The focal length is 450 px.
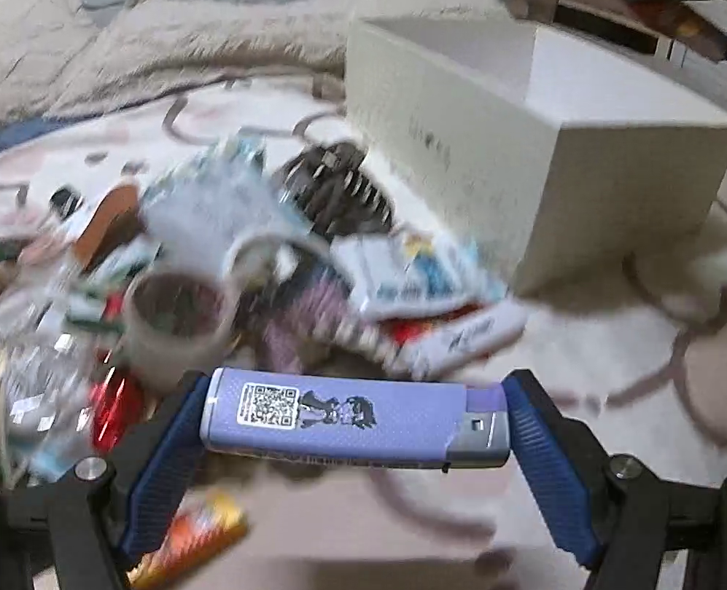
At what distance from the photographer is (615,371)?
0.739 feet

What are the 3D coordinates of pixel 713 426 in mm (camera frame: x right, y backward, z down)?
(202, -193, 81)

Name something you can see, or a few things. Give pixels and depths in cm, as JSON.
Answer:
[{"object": "tape roll", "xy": [176, 321], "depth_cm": 16.4}, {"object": "yellow lighter", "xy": [191, 547], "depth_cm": 14.6}, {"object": "box", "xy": [541, 154], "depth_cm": 20.7}, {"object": "rumpled beige blanket", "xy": [30, 66], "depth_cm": 46.6}, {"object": "purple lighter", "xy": [355, 419], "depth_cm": 10.5}]

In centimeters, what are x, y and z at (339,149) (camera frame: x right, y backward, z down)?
(-1.7, -31.4, -10.6)

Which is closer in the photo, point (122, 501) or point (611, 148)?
point (122, 501)

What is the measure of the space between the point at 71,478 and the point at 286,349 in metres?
0.139

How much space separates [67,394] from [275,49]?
460 mm

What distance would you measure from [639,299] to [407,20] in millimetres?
357

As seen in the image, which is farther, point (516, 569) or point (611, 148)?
point (611, 148)

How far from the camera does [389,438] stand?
103mm

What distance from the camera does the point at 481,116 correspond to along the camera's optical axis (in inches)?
9.63

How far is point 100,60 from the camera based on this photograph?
467 mm

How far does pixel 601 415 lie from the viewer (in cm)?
20.5

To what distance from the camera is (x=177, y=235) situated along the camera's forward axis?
213 mm

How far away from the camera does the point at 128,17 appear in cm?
57.5

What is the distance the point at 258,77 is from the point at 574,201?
1.296ft

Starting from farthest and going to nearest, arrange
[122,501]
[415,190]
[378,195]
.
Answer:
[415,190]
[378,195]
[122,501]

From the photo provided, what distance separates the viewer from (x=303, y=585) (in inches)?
5.79
